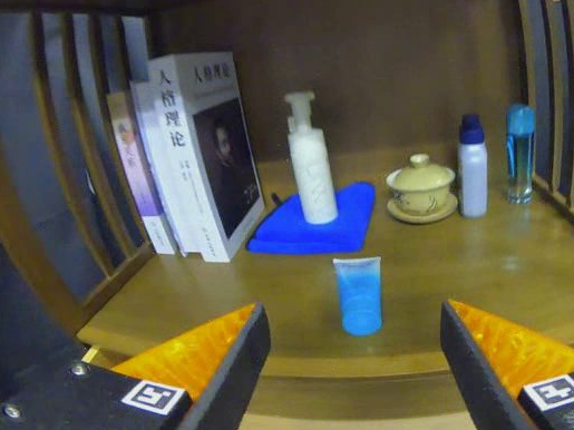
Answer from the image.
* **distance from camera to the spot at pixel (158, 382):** 9.4 centimetres.
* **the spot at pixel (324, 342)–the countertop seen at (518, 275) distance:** 18.7 centimetres.
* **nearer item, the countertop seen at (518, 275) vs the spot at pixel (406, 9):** The countertop seen at (518, 275).
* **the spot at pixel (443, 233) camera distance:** 38.7 centimetres.
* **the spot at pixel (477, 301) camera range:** 27.5 centimetres.
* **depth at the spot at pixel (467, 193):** 38.7 centimetres.
